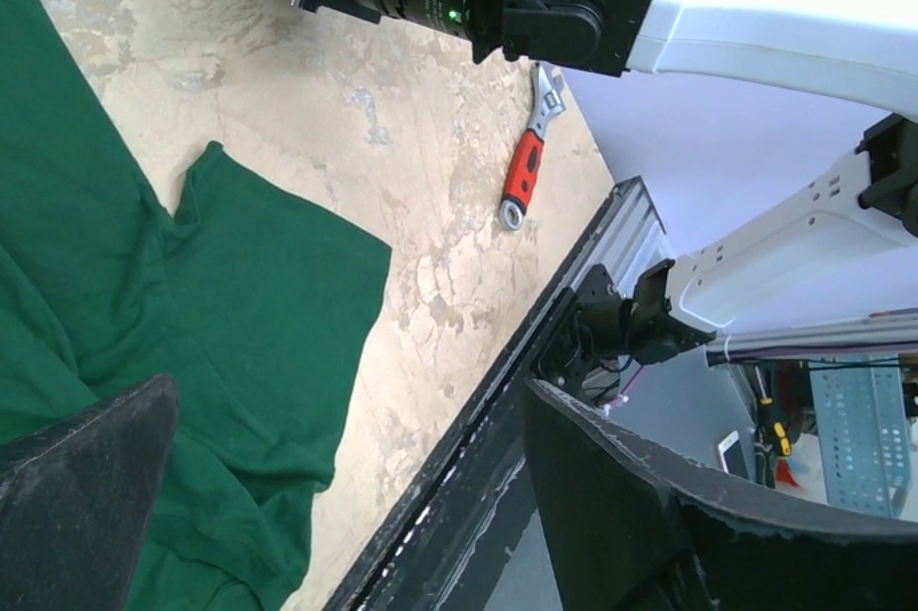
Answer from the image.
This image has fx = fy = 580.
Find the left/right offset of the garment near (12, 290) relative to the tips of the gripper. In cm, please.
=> Left: 18.7 centimetres.
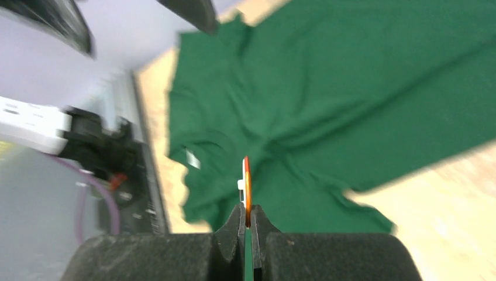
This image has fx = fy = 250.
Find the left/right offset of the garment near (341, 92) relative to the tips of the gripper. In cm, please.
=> Right: 15.4 centimetres.
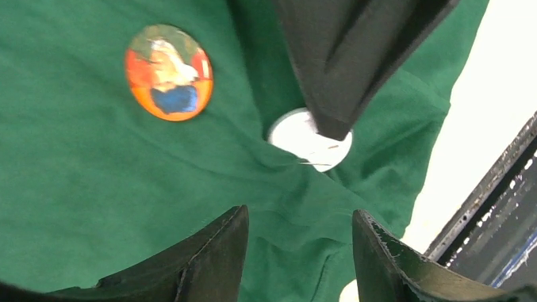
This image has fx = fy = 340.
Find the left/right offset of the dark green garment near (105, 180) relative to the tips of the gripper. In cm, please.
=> Left: 10.0 centimetres.
